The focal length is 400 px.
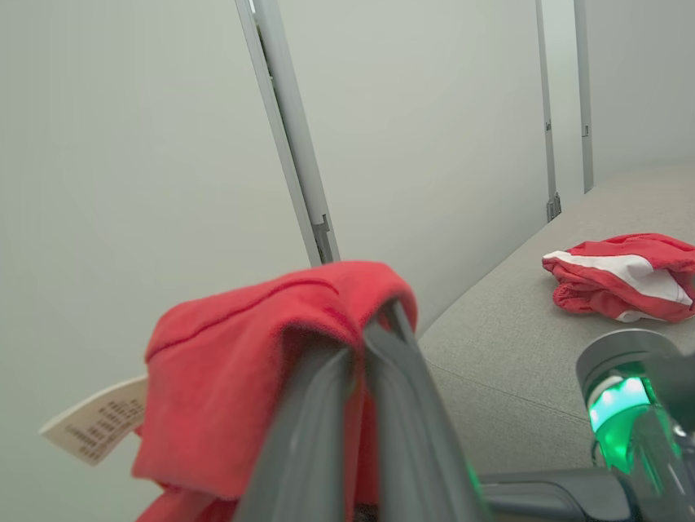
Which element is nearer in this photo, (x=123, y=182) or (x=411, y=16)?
(x=123, y=182)

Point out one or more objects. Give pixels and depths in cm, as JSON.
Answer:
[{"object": "striped garment", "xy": [624, 285], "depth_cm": 41.7}]

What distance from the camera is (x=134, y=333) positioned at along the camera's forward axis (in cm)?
55.6

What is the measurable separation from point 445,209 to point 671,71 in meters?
0.804

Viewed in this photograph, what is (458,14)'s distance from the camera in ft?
3.210

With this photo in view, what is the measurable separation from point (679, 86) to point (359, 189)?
104.2 centimetres

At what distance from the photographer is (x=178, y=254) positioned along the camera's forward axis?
586 millimetres

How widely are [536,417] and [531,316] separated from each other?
0.151m

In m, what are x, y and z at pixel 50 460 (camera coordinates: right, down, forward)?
(-0.362, 0.244, 0.499)

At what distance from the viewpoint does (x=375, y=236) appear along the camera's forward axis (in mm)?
871

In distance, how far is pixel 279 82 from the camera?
0.673 m

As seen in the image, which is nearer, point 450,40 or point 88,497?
point 88,497

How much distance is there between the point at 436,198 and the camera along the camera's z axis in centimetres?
100.9

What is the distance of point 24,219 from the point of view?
463 mm

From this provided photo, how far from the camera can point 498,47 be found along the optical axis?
3.696 ft

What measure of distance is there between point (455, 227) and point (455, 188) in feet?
0.350

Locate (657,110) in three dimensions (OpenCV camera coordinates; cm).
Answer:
(95.8, -46.5, 114.1)

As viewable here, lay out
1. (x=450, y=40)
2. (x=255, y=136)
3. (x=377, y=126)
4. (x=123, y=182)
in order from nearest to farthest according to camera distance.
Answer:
1. (x=123, y=182)
2. (x=255, y=136)
3. (x=377, y=126)
4. (x=450, y=40)
